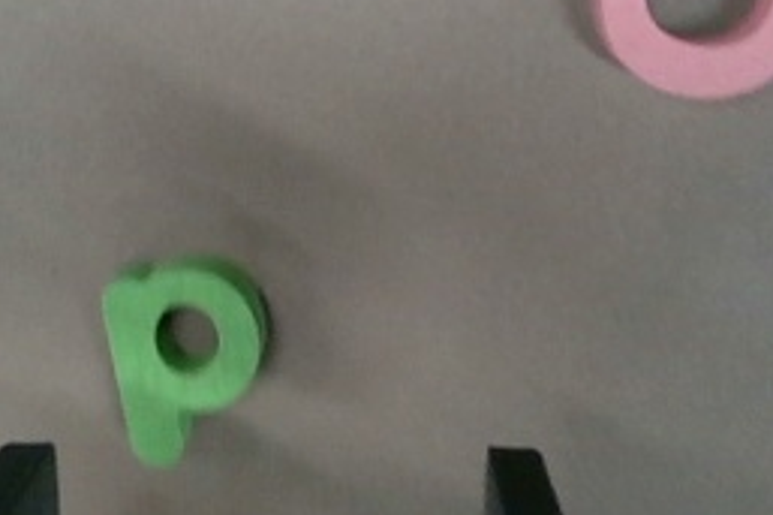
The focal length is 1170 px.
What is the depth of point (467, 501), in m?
0.20
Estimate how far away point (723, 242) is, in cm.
18.7
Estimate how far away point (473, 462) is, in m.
0.20
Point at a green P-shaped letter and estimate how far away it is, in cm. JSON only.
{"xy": [166, 383], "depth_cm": 18.8}
